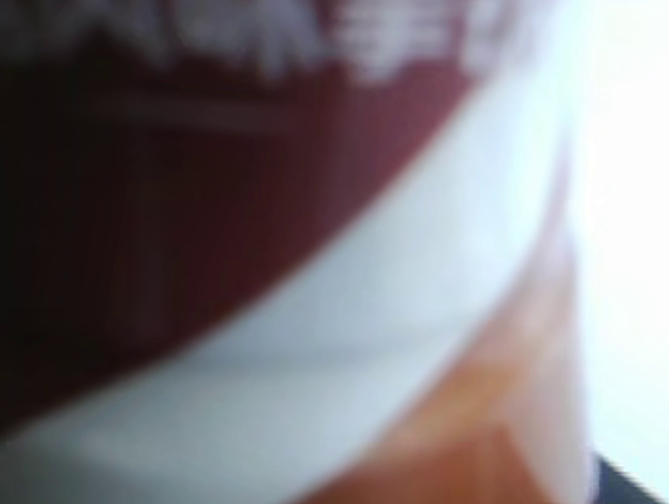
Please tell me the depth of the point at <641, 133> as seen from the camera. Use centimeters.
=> About 44.0 centimeters.
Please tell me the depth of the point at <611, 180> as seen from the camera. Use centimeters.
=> About 44.2 centimeters.
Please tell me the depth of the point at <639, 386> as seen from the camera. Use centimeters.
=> About 44.2 centimeters.
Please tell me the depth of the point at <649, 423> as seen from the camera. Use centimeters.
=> About 43.9 centimeters.
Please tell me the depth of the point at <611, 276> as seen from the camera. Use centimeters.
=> About 44.4 centimeters.
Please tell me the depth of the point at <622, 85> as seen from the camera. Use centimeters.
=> About 43.9 centimeters.
